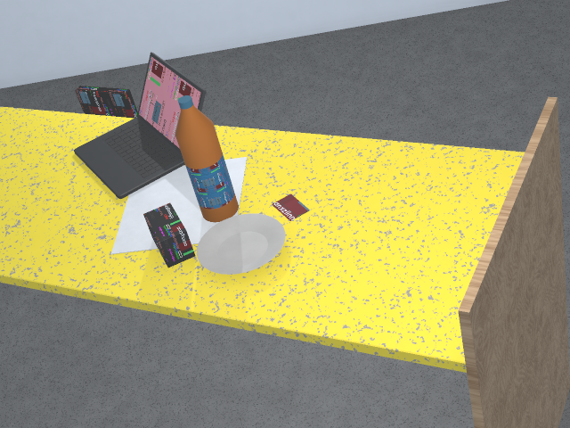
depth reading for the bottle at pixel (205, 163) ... 2.15 metres
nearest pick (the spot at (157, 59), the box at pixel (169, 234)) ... the box at pixel (169, 234)
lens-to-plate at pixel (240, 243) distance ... 2.17 metres
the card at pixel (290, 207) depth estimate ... 2.24 metres
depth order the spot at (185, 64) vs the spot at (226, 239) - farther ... the spot at (185, 64)
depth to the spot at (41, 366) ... 3.19 metres
